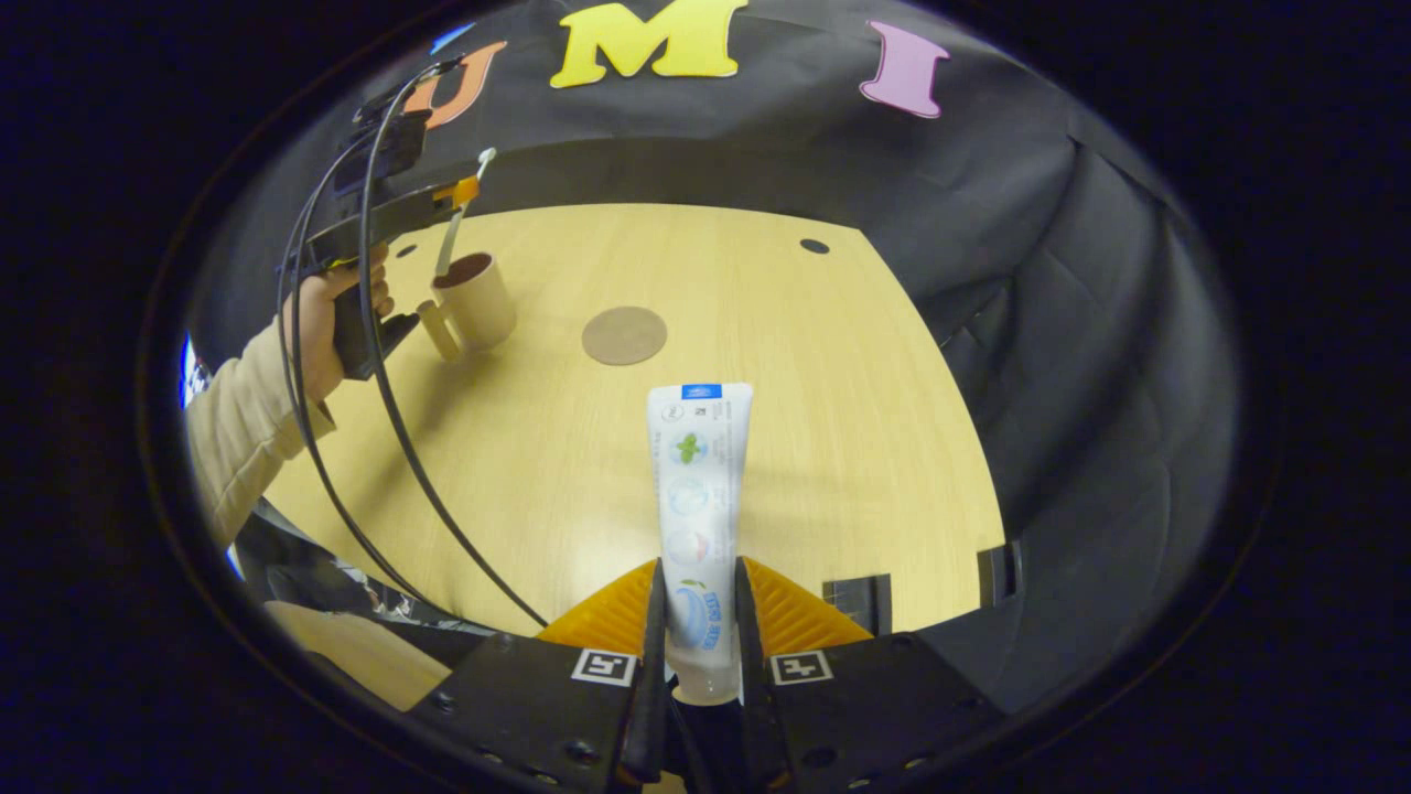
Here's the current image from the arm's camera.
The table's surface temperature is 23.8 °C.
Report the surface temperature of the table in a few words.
23.8 °C
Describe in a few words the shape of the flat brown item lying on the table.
A flat, round disc
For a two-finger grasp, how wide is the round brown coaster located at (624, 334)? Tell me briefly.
roughly 9.4 cm
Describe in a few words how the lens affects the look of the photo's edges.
Curved fisheye distortion with black borders
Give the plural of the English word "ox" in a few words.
Oxen
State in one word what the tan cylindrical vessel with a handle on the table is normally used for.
Drinking
